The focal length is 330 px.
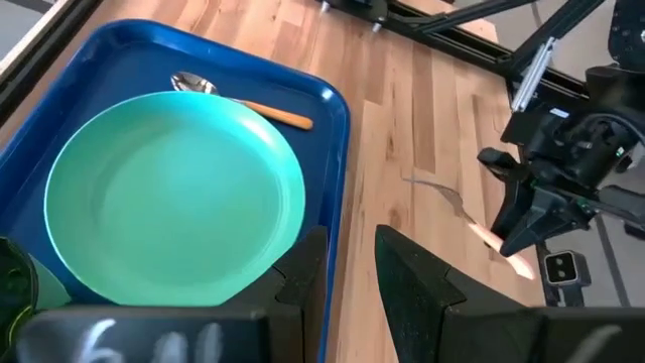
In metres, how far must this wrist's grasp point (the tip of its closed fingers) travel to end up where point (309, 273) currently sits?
0.041

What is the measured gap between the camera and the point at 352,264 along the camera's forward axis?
0.411 meters

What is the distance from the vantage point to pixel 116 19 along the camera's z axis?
45.7 centimetres

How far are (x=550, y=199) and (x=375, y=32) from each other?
18.40 inches

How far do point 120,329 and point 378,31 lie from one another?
69.5 cm

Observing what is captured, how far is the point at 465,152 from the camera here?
0.569 m

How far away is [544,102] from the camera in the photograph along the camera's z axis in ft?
2.471

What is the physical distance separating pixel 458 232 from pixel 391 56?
1.147 ft

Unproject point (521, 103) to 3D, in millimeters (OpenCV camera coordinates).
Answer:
(406, -168, 669)

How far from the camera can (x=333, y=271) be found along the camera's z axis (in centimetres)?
38.2

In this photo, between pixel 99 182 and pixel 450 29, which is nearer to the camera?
pixel 99 182

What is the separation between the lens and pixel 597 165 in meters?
0.295

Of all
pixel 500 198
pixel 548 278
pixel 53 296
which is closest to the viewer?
pixel 53 296

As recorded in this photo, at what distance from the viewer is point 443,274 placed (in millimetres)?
71

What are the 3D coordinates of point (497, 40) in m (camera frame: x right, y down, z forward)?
(0.399, -0.332, 0.748)

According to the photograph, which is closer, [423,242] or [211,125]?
[211,125]

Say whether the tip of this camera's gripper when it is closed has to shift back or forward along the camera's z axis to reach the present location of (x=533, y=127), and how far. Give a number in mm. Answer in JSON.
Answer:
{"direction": "forward", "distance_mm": 196}

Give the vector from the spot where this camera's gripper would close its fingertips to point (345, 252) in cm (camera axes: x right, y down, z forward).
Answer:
(1.6, 6.7, 30.6)

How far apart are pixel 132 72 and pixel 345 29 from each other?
0.374 m

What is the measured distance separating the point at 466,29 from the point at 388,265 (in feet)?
2.621

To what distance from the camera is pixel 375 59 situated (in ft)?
1.973

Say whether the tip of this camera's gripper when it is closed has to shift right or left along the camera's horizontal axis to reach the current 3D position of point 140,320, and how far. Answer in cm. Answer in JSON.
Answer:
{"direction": "left", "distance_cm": 3.0}

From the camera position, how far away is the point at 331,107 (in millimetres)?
507

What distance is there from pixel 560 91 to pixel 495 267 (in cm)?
50.4

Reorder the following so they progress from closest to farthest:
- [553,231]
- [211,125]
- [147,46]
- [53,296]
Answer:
[53,296], [553,231], [211,125], [147,46]

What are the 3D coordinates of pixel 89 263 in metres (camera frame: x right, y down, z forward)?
(-0.217, 0.073, 0.297)

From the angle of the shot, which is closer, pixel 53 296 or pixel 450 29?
pixel 53 296
